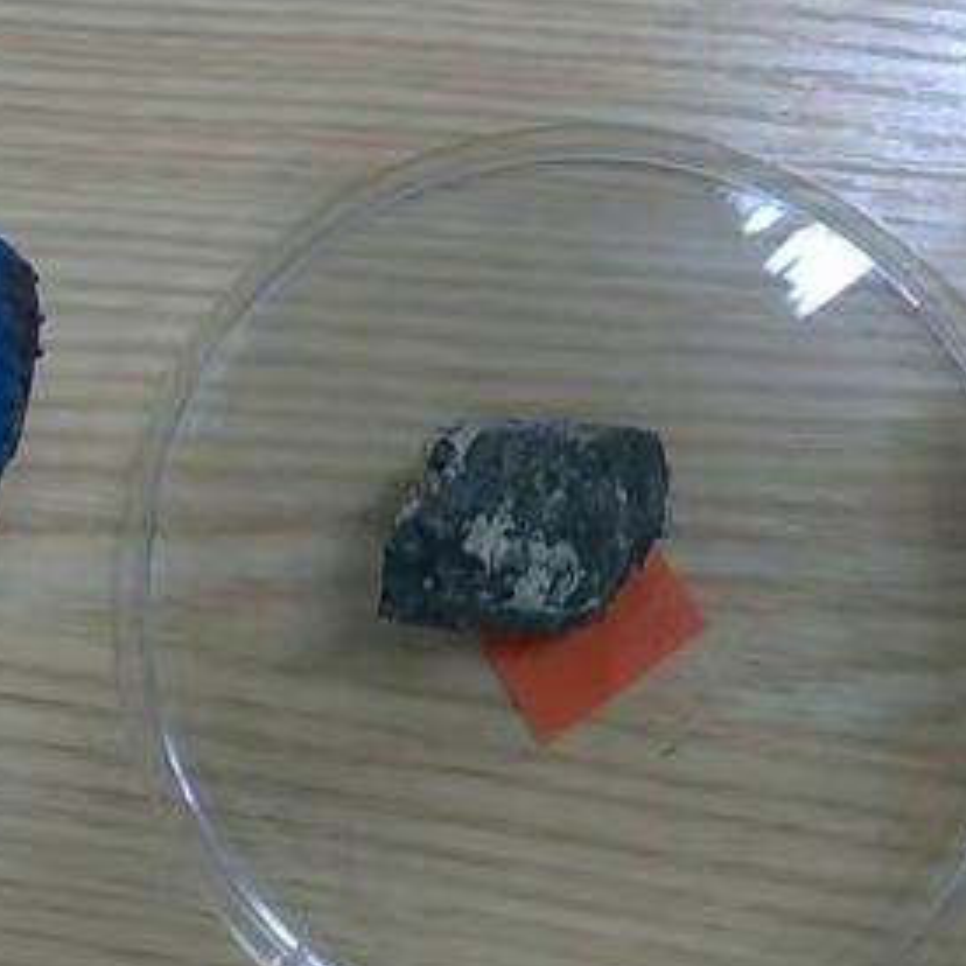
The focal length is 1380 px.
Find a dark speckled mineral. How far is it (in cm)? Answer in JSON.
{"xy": [519, 523], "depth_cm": 12.1}
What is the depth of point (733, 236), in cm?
14.6
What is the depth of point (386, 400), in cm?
14.5
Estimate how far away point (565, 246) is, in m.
0.147
